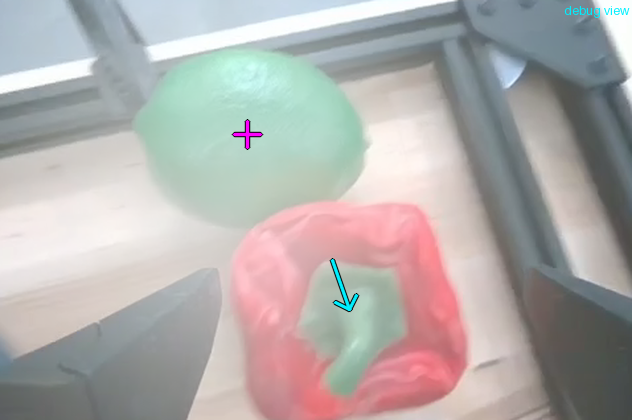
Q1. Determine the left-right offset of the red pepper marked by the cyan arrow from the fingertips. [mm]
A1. left 8 millimetres

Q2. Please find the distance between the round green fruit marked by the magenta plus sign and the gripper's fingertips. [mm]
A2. 70 millimetres

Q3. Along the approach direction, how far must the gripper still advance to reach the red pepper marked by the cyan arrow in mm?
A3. 8 millimetres

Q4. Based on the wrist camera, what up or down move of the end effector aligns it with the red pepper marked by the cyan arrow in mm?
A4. down 13 millimetres

